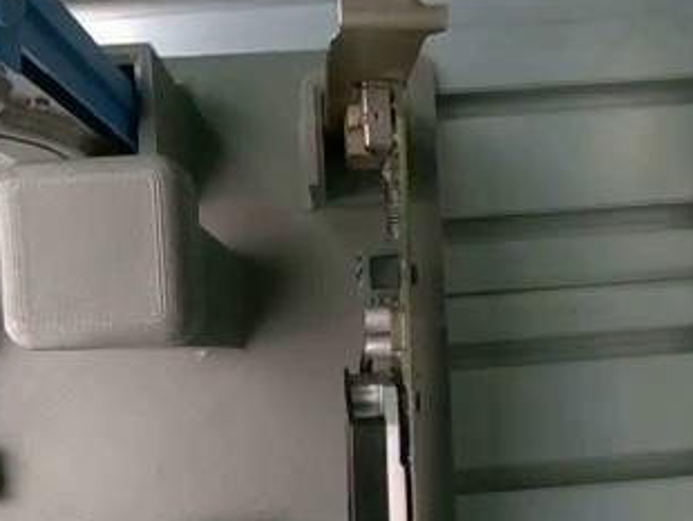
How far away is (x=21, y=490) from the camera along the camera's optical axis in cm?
27.2

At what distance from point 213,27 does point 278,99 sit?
0.106ft

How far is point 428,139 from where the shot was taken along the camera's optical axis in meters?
0.279

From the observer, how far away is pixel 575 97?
28.3 cm

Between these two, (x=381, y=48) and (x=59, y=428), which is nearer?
(x=381, y=48)

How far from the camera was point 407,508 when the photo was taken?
19.4 centimetres

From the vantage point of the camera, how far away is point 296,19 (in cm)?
28.8

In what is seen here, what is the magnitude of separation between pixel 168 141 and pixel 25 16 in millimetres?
88

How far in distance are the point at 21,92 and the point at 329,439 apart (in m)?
0.140

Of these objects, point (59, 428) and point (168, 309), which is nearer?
point (168, 309)

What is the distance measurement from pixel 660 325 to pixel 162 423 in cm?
16.0

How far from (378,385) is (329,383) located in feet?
0.247

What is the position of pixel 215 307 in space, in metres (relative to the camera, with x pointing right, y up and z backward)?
(-0.030, -0.011, -0.206)

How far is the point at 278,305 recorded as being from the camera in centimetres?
27.6

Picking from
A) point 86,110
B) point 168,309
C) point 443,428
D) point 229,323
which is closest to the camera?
point 168,309

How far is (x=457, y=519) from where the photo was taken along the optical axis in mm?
272

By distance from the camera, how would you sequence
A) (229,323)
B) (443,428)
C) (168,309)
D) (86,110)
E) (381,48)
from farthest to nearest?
1. (443,428)
2. (229,323)
3. (86,110)
4. (381,48)
5. (168,309)

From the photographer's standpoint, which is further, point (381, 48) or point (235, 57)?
point (235, 57)

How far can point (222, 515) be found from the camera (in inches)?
10.63

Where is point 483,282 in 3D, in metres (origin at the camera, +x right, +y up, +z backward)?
(0.044, -0.007, -0.279)

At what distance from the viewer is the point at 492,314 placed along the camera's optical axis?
0.278 m

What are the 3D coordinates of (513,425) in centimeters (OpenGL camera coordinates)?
(5.3, -5.2, -27.4)

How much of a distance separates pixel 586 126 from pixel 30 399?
19.5 centimetres
